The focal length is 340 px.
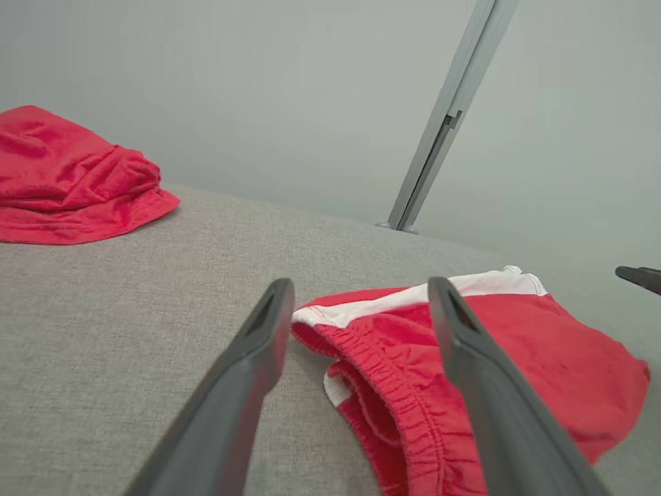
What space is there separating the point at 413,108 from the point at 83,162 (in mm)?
506

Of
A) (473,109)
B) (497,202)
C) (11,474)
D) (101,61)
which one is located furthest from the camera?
(497,202)

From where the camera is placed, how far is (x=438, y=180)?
705 mm

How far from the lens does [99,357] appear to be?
0.19 m

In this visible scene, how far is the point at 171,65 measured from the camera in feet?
1.78

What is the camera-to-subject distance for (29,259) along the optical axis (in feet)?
0.78

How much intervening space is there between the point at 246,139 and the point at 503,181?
1.757ft

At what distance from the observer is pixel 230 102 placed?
1.906 ft

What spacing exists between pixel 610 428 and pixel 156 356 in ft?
0.89

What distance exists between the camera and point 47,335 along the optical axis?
196 mm

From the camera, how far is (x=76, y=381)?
7.08 inches

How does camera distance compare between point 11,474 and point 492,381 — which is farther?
point 11,474

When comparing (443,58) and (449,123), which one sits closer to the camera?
(443,58)

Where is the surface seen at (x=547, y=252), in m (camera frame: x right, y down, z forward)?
(0.559, 0.013, 0.826)

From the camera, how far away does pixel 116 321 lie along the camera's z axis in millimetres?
214

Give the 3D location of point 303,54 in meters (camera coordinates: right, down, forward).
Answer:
(-0.044, -0.312, 0.546)

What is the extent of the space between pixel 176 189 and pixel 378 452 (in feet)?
1.05

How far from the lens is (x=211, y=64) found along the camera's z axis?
0.55 m

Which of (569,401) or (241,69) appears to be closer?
(569,401)

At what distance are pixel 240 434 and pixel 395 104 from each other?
0.62m

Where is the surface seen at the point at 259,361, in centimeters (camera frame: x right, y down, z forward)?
(-1.6, 2.5, 7.9)

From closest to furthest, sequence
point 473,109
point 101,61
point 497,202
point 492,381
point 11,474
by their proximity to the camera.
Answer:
1. point 492,381
2. point 11,474
3. point 101,61
4. point 473,109
5. point 497,202

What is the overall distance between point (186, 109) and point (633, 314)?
763mm
